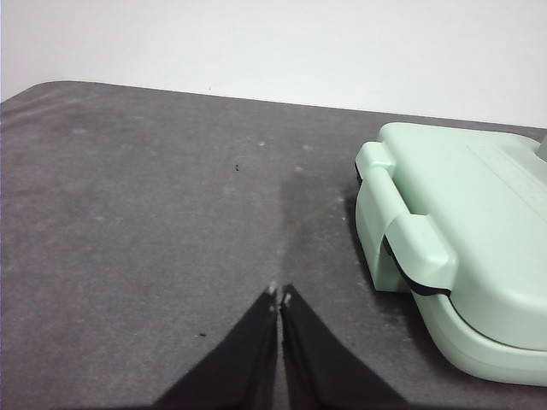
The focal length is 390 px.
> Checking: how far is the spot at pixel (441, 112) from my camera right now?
About 72.4 centimeters from the camera.
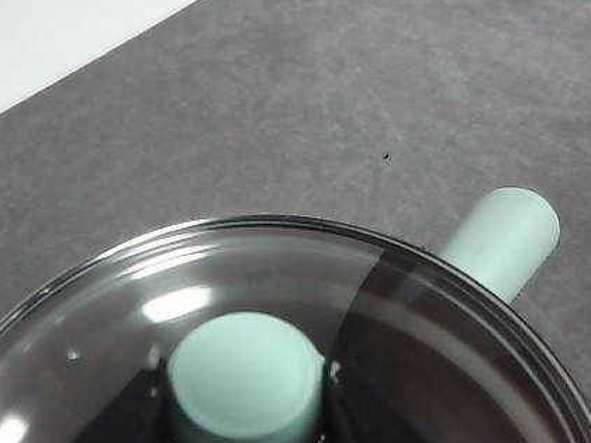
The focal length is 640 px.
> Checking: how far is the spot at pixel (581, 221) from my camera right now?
About 40.9 centimeters from the camera.
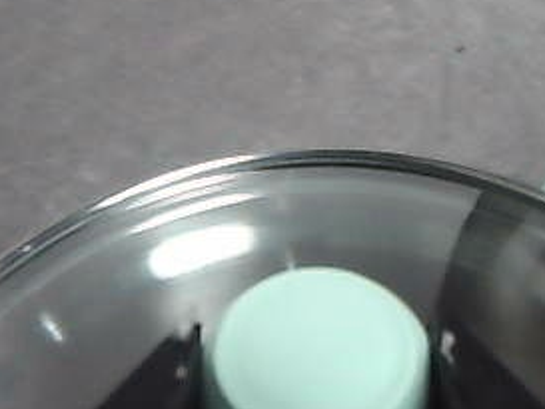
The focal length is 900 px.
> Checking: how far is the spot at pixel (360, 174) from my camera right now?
About 19.3 centimeters from the camera.
